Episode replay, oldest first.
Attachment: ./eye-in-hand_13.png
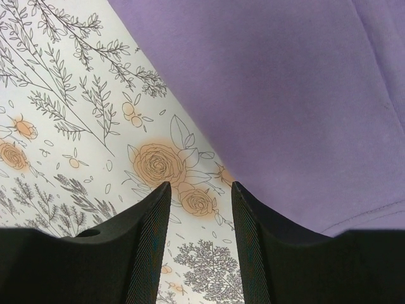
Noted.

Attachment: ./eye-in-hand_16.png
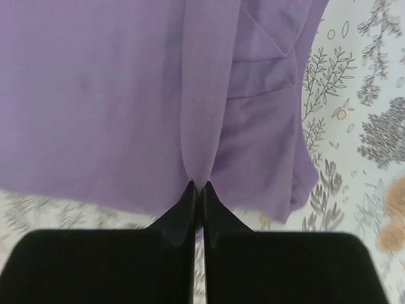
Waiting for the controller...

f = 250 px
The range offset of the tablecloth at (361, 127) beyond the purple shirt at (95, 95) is 1.1 inches.
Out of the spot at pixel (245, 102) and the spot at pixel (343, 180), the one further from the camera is the spot at pixel (343, 180).
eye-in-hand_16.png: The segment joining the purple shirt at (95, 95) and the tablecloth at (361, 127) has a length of 8.3 inches.
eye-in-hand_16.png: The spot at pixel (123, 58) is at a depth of 6.7 inches.
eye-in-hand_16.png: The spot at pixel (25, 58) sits 6.5 inches from the camera.
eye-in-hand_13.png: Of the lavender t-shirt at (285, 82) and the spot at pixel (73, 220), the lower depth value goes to the lavender t-shirt at (285, 82).
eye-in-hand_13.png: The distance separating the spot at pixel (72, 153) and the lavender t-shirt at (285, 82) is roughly 6.7 inches.
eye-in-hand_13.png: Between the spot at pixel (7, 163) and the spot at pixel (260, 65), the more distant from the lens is the spot at pixel (7, 163).
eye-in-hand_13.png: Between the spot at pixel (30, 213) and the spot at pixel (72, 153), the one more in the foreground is the spot at pixel (72, 153).
